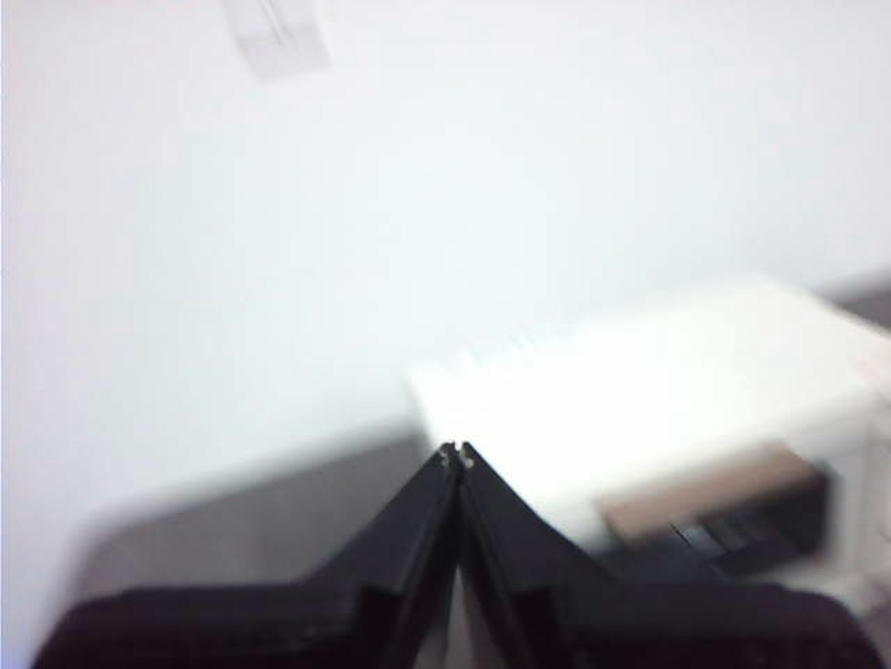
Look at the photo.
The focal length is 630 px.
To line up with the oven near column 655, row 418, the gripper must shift right.
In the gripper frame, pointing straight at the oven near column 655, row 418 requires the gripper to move down.
